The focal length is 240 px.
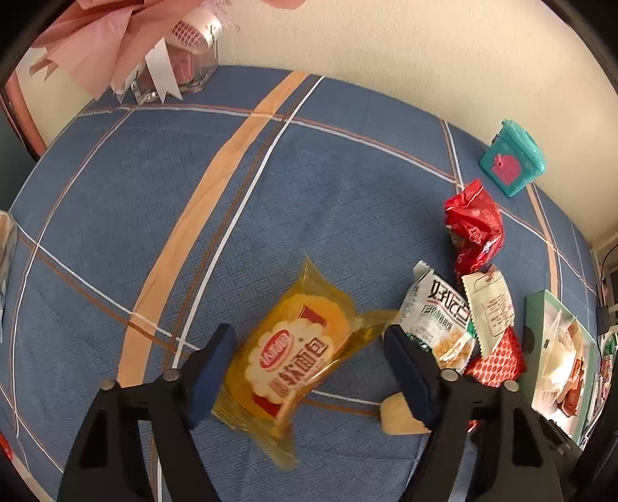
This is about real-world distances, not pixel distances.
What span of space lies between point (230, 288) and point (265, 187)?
85mm

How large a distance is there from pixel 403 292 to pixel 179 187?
0.648 feet

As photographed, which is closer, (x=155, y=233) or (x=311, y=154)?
(x=155, y=233)

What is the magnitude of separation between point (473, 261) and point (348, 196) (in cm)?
11.5

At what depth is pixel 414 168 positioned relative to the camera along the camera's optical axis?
213 mm

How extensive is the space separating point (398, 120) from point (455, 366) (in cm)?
28.2

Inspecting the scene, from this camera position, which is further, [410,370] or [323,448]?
[323,448]

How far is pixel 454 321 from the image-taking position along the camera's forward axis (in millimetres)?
135

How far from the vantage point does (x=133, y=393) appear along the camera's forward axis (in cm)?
5.7

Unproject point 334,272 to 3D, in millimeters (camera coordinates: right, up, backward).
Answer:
(18, -5, -162)

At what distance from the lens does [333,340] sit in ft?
0.318

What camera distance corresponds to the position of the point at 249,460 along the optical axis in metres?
0.110

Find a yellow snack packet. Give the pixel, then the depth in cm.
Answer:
(293,354), 9.7 cm

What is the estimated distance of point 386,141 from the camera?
0.223m

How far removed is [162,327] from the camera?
0.434 feet

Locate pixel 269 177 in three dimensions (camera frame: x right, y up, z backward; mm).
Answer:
(-32, 72, -184)

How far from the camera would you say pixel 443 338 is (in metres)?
0.131

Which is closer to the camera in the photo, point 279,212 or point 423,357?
point 423,357

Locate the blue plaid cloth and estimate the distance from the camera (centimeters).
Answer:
[153,193], 16.6 centimeters
